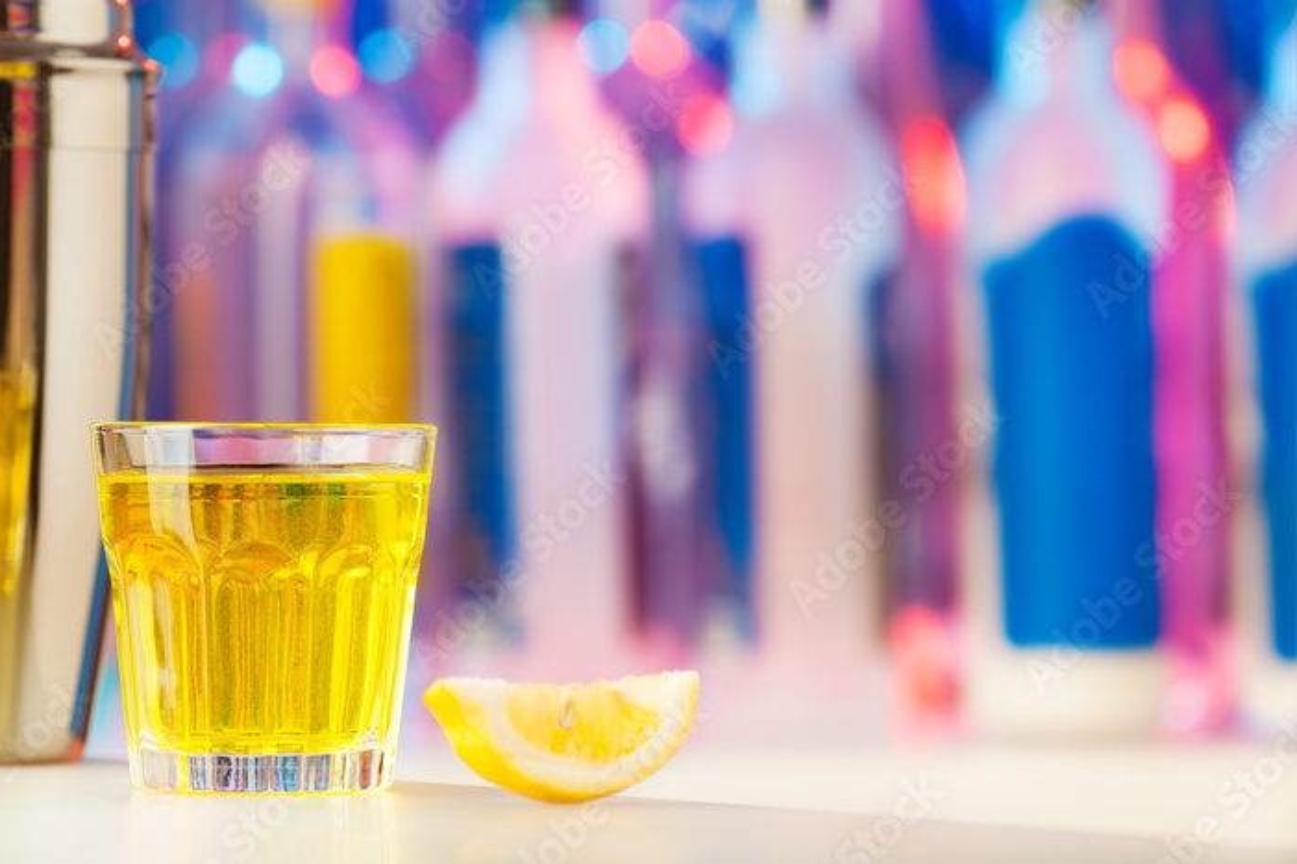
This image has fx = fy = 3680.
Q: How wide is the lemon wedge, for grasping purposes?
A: The width across the lemon wedge works out to 3 centimeters.
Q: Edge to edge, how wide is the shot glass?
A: The physical width of the shot glass comes out to 7 centimeters.
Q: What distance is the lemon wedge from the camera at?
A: Along the camera's viewing axis, the lemon wedge is 83 centimeters out.
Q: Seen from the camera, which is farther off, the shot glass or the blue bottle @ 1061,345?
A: Of the pair the shot glass and the blue bottle @ 1061,345, the one farther out is the blue bottle.
